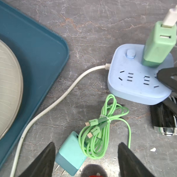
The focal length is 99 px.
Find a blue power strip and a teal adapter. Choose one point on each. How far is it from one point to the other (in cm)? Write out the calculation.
Blue power strip: pixel (137, 82), depth ≈ 14.5 cm
Teal adapter: pixel (71, 151), depth ≈ 15.2 cm
Gap across the image ≈ 14.0 cm
Depth gap = 15.2 − 14.5 = 0.7 cm
Distance = √(gap across the image² + depth gap²) = √(14.0² + 0.7²) = 14.0 cm
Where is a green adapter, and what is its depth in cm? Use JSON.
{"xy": [159, 45], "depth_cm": 11.9}
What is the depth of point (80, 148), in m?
0.151
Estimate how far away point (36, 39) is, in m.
0.202
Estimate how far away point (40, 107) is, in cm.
18.6
